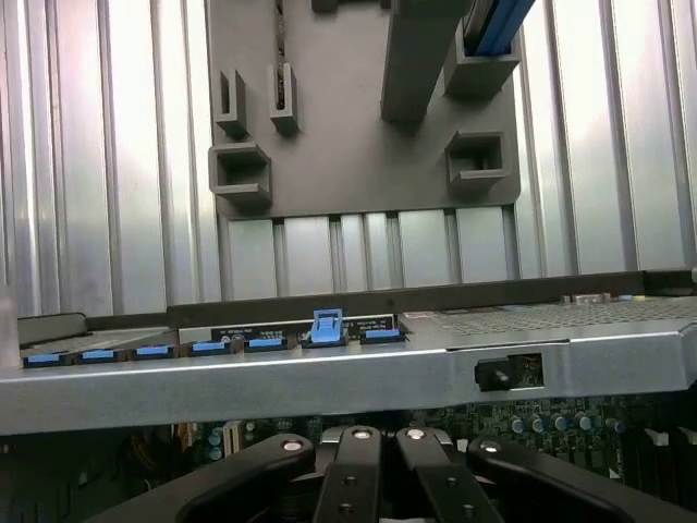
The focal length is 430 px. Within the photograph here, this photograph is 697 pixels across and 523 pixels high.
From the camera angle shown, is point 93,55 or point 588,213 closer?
point 588,213

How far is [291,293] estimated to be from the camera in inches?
11.83

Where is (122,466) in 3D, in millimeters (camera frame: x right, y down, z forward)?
(-117, 104, 221)

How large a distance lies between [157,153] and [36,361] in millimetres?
199

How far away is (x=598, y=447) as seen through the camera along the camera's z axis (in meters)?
0.265

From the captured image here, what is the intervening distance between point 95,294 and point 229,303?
106 mm

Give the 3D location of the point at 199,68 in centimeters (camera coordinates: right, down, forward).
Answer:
(-10.9, -14.7, 31.5)

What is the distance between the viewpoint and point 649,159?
292mm

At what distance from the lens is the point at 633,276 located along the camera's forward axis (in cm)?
27.2

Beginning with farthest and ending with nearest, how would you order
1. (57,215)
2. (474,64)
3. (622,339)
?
(57,215) > (474,64) > (622,339)

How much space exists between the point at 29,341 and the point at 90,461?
95 millimetres

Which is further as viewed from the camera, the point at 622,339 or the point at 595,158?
the point at 595,158

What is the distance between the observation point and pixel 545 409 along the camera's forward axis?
0.881 ft

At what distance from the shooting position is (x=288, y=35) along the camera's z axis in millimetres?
306

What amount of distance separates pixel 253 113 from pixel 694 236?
1.035 ft

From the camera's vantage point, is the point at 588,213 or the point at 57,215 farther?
the point at 57,215

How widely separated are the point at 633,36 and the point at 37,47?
1.437 ft

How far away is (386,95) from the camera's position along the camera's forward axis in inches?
10.44

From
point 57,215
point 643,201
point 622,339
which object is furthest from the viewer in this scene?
point 57,215

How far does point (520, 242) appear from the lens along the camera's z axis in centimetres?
29.4

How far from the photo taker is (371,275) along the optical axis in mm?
298

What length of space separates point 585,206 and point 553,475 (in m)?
0.252

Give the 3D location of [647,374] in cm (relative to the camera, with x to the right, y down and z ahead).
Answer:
(8.7, 3.1, 12.3)
